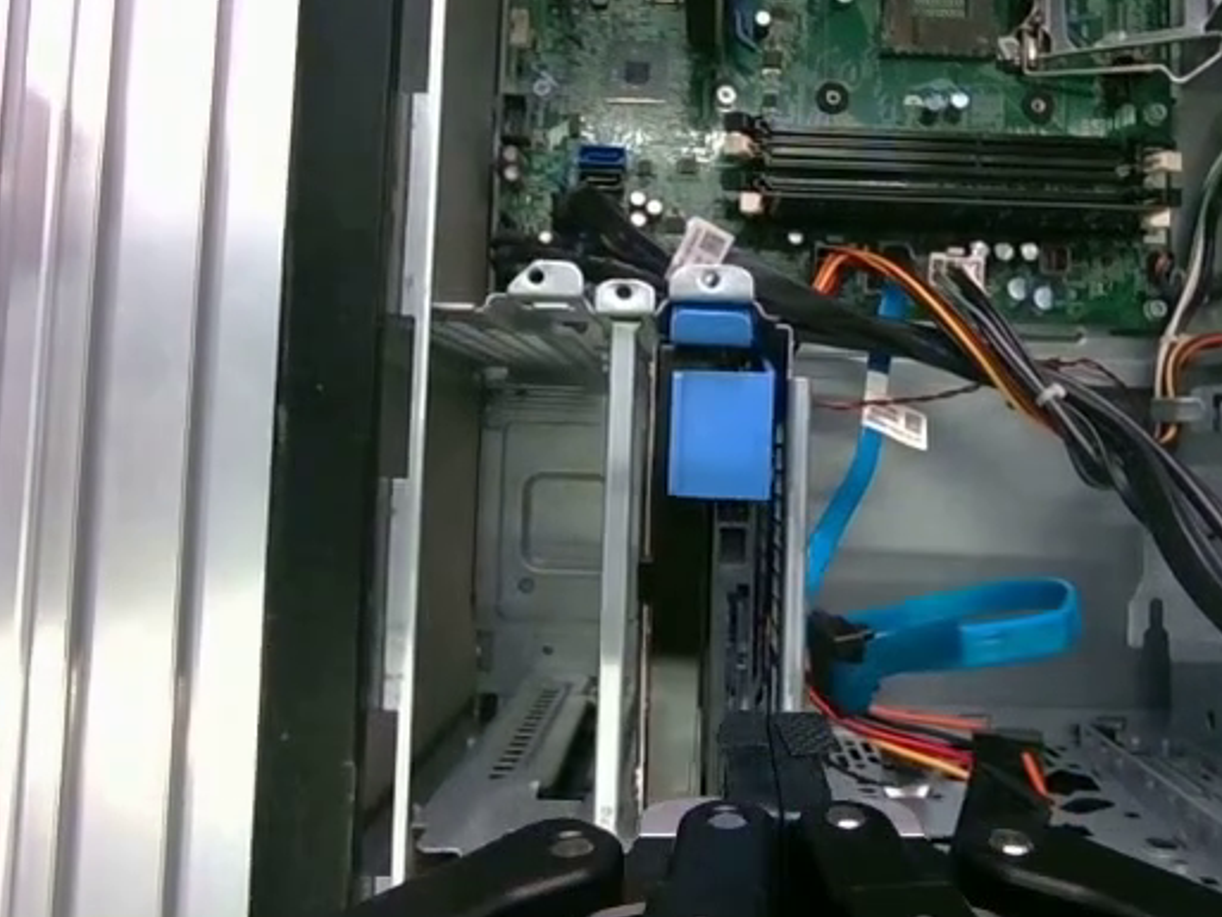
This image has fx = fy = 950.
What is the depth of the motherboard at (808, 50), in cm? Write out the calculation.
Real size ≈ 24.1 cm
Opposite edges: (506, 32), (1174, 73)
Size in the image = √((1174 - 506)² + (73 - 32)²) = 669 px
Distance = focal length · real size / size in the image = 950 · 24.1 / 669 = 34.2 cm
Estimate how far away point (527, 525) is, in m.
0.346
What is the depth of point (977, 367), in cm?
28.4
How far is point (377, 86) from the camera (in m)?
0.180
